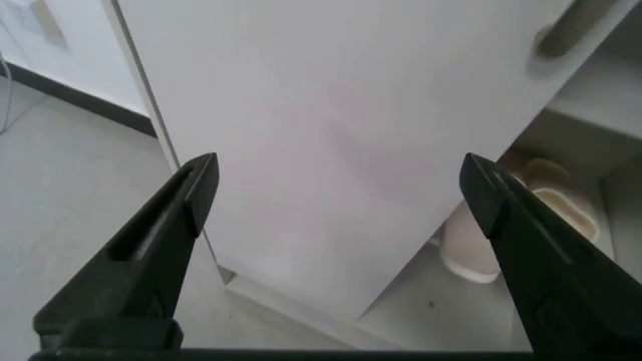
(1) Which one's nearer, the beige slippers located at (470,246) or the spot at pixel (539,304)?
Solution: The spot at pixel (539,304)
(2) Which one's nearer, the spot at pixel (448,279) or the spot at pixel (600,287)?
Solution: The spot at pixel (600,287)
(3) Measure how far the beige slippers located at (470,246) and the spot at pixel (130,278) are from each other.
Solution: 13.2 inches
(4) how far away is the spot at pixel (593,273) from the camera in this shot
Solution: 2.8 inches
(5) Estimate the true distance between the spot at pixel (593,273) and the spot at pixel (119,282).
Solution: 4.0 inches
